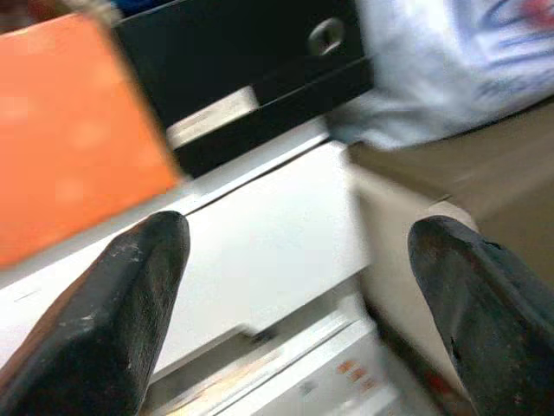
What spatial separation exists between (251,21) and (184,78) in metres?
0.067

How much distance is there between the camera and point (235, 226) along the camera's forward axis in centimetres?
30.6

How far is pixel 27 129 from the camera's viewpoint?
230 millimetres

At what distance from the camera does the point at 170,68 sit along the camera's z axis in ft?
0.823

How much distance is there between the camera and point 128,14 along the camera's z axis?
0.236 meters

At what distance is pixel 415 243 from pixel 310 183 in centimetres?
23.5

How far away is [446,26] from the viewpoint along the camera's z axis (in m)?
0.309

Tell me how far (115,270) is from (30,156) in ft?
0.733

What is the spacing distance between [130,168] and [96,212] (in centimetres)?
4.2

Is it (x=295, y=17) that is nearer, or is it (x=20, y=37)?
(x=20, y=37)

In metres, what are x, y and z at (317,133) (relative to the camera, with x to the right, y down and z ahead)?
(0.036, -0.072, 0.337)

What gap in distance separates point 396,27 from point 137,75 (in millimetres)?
227

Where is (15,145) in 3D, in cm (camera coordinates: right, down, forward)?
(-17.2, -4.2, 23.0)

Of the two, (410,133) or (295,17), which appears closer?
(295,17)

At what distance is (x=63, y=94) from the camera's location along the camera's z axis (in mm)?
232

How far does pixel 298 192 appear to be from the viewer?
32.7cm

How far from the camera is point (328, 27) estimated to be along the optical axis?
294mm

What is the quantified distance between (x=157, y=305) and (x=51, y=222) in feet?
0.738

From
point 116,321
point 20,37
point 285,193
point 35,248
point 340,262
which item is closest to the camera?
point 116,321

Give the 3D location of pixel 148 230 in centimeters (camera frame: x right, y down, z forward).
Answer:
(-2.9, 0.5, 7.9)

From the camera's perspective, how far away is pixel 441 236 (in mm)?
84

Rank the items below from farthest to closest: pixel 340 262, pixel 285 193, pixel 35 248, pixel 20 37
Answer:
pixel 340 262
pixel 285 193
pixel 35 248
pixel 20 37

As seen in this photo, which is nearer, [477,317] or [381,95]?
[477,317]
